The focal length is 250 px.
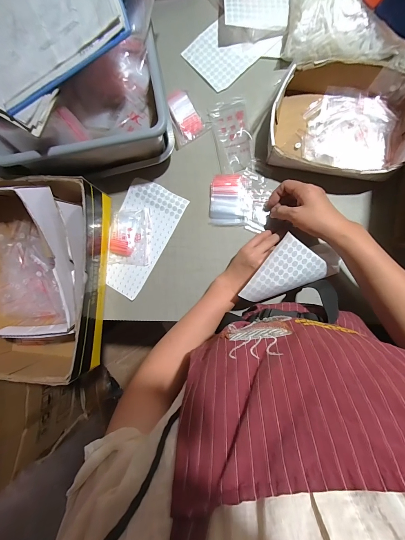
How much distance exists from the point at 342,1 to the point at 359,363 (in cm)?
59.2

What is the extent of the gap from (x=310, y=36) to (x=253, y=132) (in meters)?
0.186

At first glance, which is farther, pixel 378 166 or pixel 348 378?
pixel 378 166

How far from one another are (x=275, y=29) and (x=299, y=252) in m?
0.444

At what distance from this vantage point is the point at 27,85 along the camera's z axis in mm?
346

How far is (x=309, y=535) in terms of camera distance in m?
0.149

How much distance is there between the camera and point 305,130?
48.2 cm

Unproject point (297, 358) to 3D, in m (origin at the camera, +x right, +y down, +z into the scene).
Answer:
(0.089, 0.082, 0.232)

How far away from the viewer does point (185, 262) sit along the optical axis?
507 millimetres

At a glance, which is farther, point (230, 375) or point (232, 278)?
point (232, 278)

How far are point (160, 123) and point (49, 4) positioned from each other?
19.4cm

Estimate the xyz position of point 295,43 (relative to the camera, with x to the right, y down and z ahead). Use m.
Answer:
(0.171, -0.416, 0.459)

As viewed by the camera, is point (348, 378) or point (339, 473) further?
point (348, 378)

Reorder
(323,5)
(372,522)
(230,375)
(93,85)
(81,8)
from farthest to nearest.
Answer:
(323,5), (93,85), (81,8), (230,375), (372,522)

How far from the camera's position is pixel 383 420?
0.562 feet

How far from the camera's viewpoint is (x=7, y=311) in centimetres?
48.1

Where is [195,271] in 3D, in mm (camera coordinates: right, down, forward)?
(-14, 3, 505)

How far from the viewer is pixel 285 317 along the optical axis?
0.307 meters

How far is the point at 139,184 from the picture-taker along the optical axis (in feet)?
1.678

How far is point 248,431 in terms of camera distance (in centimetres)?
18.9

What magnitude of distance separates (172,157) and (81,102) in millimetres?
183

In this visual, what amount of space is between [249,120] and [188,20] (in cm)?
26.2

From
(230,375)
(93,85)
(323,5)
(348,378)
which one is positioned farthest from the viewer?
(323,5)
